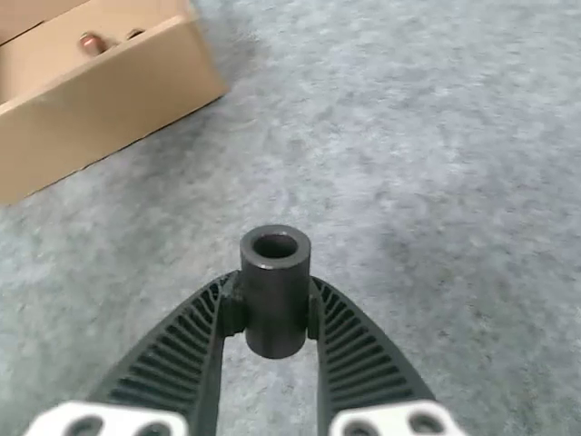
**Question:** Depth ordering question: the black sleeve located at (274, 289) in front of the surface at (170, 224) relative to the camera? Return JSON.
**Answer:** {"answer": true}

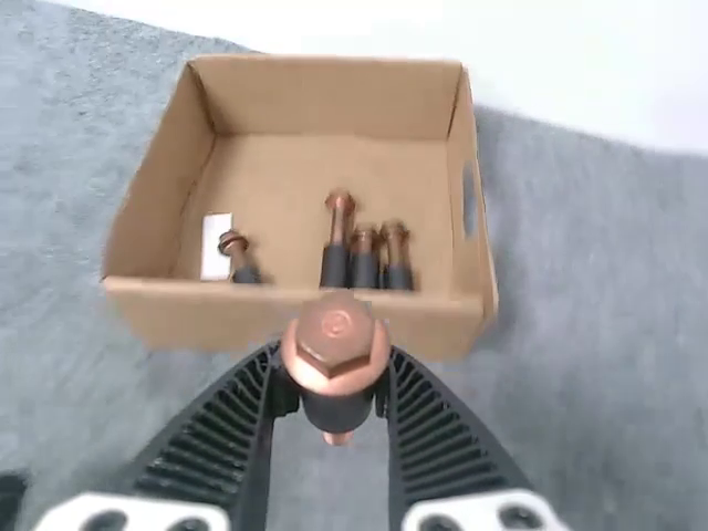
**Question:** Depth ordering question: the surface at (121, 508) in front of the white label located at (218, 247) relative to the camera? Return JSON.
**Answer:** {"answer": true}

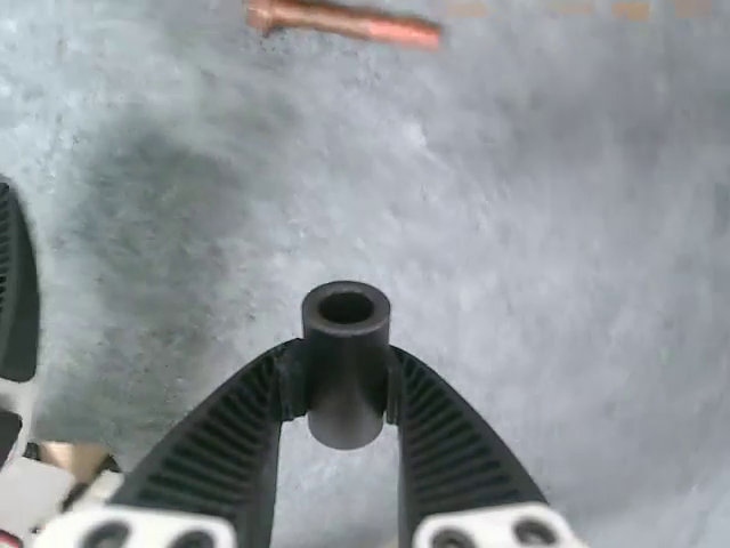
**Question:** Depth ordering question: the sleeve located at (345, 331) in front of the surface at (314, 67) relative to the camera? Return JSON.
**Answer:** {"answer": true}

